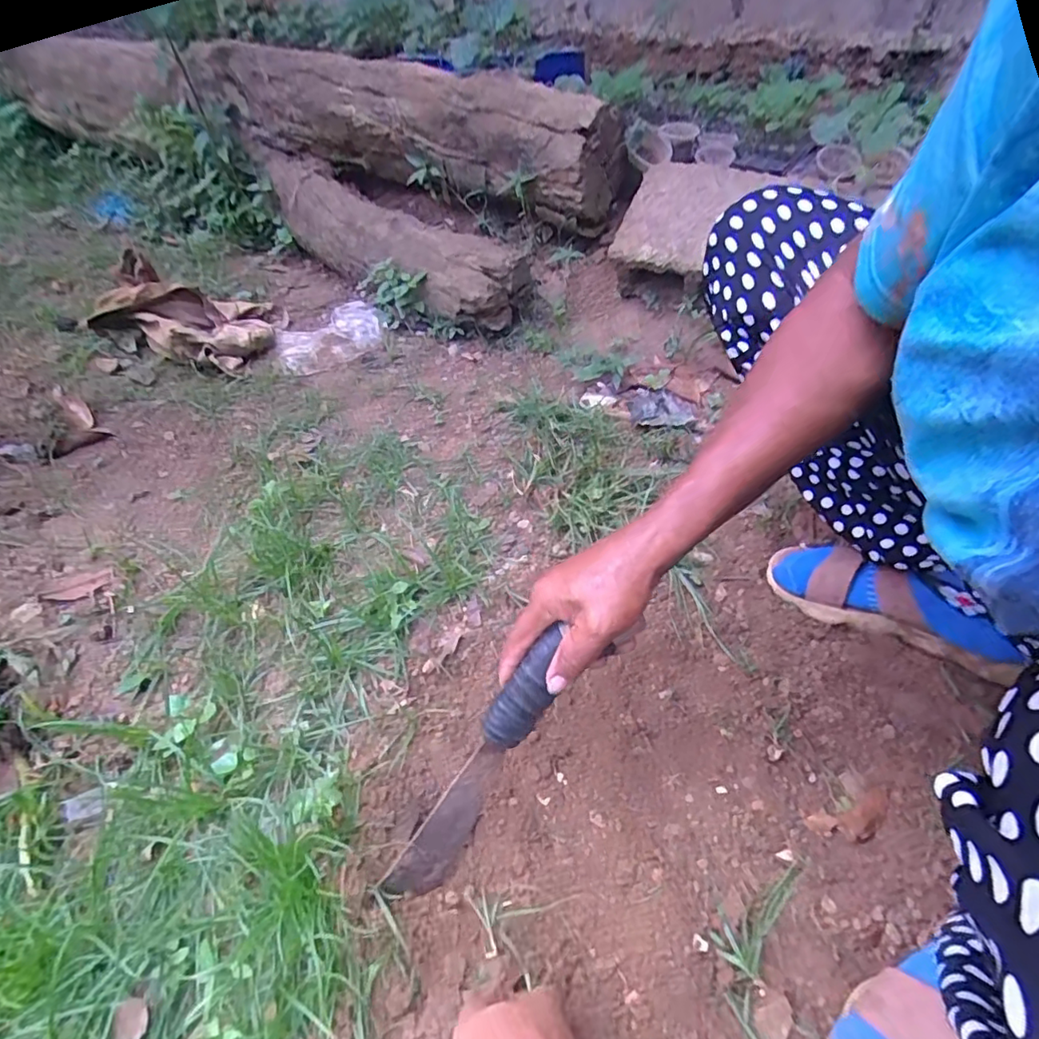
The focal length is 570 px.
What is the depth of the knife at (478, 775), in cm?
40.6
